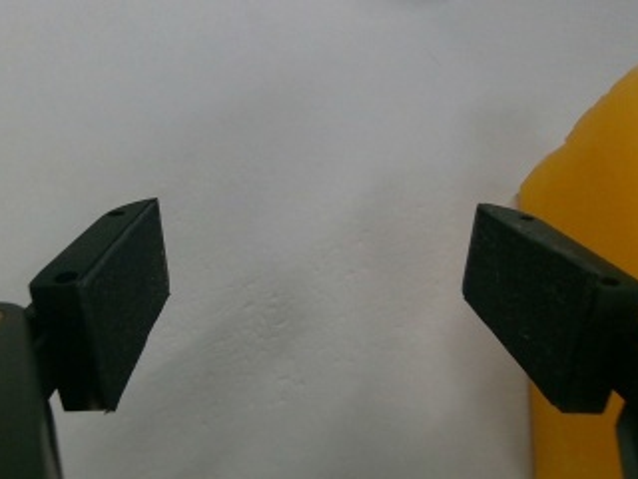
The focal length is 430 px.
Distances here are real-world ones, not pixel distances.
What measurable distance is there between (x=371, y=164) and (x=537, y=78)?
0.085 meters

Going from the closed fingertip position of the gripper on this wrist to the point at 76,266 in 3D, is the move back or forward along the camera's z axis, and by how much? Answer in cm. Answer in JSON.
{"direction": "back", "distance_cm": 3.6}

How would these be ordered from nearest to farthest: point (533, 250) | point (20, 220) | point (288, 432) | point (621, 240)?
point (533, 250) < point (621, 240) < point (288, 432) < point (20, 220)

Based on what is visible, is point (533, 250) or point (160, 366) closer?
point (533, 250)

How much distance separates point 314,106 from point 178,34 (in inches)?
2.89

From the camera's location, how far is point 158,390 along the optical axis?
0.133 m

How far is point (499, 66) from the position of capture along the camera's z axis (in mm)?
193

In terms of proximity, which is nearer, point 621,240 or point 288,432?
point 621,240

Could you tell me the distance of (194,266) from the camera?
150mm

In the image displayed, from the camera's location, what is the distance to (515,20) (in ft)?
0.670

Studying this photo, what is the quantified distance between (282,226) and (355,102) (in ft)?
0.211

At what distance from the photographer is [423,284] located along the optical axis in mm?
153

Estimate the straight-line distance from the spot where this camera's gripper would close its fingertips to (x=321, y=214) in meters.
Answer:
0.054

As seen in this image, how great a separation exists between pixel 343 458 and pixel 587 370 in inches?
3.04

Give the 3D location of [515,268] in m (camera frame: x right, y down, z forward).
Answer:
(0.040, 0.006, 0.092)

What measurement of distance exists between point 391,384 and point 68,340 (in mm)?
99

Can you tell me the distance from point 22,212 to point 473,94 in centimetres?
18.6

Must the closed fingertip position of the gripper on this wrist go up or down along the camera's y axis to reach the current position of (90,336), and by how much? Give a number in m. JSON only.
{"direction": "down", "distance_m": 0.021}

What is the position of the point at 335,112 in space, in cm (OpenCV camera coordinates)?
(0.7, -5.2, 18.0)

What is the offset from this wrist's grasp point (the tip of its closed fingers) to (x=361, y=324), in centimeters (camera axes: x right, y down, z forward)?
(1.7, 3.3, 3.8)

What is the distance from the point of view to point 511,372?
14.3cm

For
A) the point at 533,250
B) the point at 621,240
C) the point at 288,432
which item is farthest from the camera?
the point at 288,432

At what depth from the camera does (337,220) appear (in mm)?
160

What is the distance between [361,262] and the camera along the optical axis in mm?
155

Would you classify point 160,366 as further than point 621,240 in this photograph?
Yes

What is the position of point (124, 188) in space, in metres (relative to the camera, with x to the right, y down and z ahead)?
(-0.074, -0.019, 0.160)

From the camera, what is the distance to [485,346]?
14.6cm
